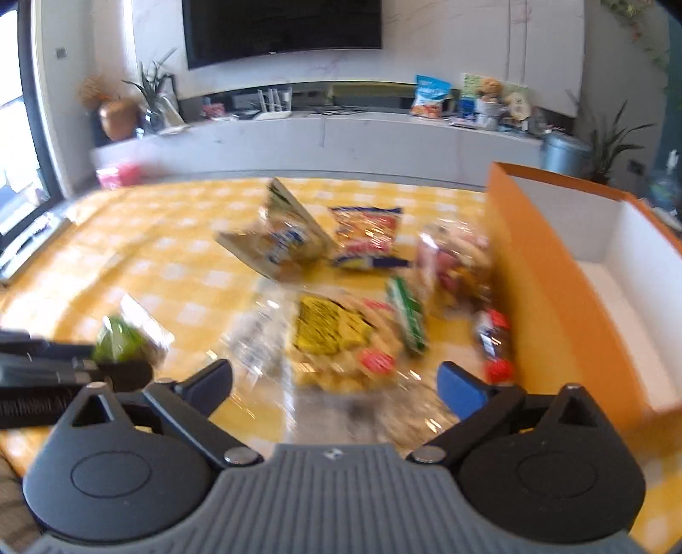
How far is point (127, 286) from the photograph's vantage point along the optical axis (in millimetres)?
335

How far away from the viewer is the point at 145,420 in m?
0.077

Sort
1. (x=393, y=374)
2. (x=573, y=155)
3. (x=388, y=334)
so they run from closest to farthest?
(x=393, y=374), (x=388, y=334), (x=573, y=155)

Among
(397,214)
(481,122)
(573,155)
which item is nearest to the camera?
(397,214)

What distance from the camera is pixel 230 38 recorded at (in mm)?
1375

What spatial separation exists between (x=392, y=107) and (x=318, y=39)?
1.896 feet

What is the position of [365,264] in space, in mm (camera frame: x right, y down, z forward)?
(31, -23, 324)

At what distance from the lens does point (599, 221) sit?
29.5 centimetres

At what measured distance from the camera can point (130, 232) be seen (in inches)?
17.36

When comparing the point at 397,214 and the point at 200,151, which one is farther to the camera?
the point at 200,151

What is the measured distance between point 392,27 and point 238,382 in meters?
1.831

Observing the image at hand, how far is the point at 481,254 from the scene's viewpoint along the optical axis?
0.270 meters

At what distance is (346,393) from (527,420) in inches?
4.93

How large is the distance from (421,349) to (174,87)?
7.842 feet

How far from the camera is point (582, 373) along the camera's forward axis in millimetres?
136

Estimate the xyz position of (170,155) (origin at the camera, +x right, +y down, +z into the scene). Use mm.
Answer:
(-1093, -875, 1793)

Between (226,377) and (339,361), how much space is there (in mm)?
87

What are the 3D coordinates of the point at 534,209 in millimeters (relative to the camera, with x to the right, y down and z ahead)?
(152, -60, 204)

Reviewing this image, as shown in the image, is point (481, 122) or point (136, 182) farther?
point (136, 182)

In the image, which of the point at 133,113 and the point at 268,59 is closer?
the point at 268,59

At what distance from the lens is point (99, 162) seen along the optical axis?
1.942 m

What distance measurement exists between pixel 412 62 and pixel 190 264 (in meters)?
1.683

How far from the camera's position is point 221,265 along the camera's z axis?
1.173 feet
